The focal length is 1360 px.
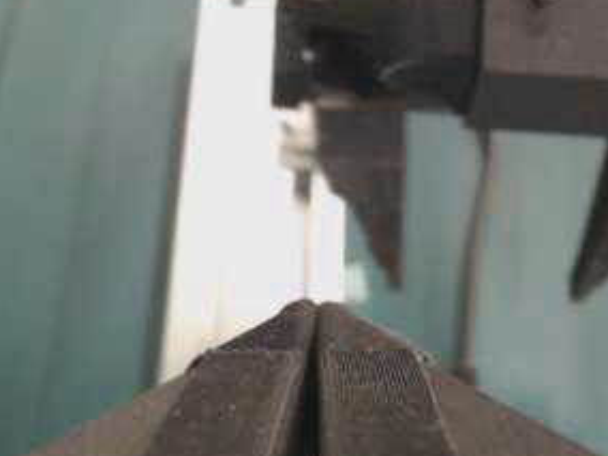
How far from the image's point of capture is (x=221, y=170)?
0.507 m

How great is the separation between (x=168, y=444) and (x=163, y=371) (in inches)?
14.03

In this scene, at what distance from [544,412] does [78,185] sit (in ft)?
0.633

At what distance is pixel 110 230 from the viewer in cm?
50.3

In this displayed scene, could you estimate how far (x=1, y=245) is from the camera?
497 millimetres

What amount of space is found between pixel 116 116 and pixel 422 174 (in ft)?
0.401

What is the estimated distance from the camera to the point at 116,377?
0.462m

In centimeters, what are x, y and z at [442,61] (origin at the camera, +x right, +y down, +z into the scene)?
(3.2, -3.9, 32.0)

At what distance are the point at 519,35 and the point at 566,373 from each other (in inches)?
7.42

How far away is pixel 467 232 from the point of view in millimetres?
506

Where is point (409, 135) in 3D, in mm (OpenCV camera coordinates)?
(42, -36, 538)

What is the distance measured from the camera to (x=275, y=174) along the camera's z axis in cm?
50.7

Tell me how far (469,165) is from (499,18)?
0.219 m

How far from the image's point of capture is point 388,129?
1.217 feet

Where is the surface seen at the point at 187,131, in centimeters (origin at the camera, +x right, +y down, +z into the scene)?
(-4.4, -3.6, 52.0)

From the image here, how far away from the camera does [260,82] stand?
0.534 meters

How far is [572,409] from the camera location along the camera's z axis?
458mm

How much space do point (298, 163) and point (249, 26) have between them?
2.95 inches
